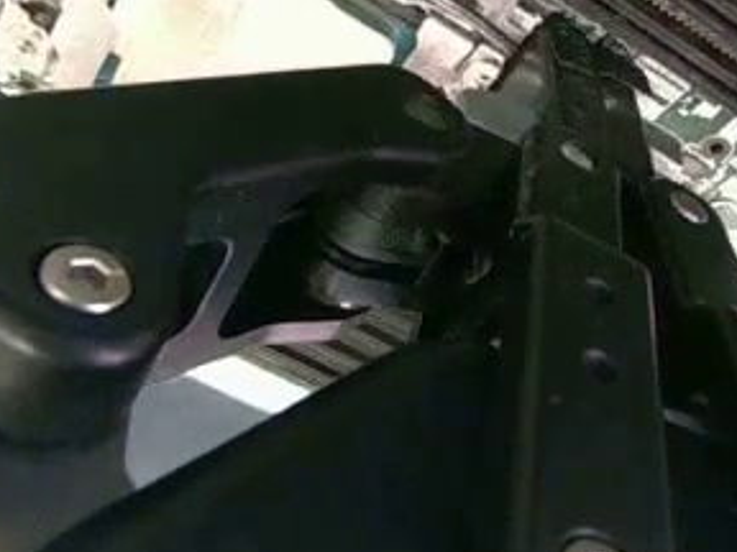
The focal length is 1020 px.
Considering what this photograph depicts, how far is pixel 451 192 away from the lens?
109 mm

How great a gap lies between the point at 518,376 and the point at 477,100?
2.17 inches

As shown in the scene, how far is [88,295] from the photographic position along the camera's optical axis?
0.073 m

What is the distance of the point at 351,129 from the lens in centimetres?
10.1

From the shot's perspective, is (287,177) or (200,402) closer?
(287,177)

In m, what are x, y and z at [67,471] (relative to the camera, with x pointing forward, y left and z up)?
(0.075, 0.020, -0.013)

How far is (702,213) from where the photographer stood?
0.119m

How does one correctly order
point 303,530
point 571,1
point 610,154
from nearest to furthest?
point 303,530 → point 610,154 → point 571,1

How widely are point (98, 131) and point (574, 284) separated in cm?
4.2

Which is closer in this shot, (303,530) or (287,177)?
(303,530)

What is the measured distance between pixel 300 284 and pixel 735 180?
108 millimetres

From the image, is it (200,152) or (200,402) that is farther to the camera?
(200,402)

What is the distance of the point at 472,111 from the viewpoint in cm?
12.2

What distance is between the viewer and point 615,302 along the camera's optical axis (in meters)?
0.090

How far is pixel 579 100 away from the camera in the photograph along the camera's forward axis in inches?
5.09

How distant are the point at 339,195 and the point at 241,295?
0.046ft

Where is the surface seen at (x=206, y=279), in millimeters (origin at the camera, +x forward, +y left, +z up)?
(96, 14, 0)

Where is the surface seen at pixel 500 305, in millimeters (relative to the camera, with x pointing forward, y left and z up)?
(93, -12, -3)

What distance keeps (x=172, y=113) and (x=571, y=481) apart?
4.7cm

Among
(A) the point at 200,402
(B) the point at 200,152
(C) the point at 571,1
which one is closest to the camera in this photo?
(B) the point at 200,152

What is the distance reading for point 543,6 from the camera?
164 mm

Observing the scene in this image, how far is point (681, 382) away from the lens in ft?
0.326

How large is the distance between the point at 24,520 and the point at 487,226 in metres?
0.058
